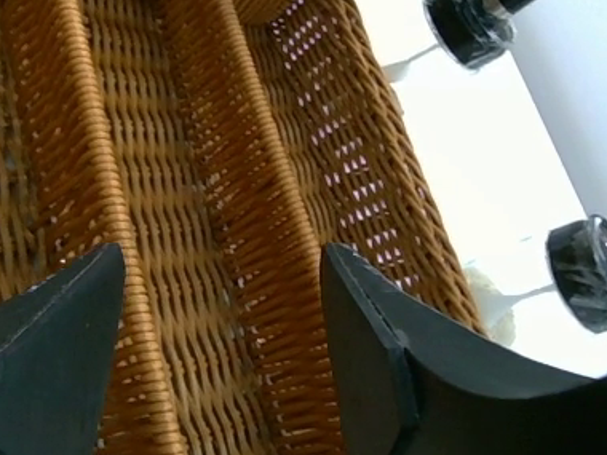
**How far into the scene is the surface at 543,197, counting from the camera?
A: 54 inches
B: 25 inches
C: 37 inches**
B

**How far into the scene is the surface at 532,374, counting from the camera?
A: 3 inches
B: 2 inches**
A

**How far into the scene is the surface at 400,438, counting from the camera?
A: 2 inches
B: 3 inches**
B

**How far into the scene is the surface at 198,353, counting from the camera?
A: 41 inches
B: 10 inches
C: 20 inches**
B

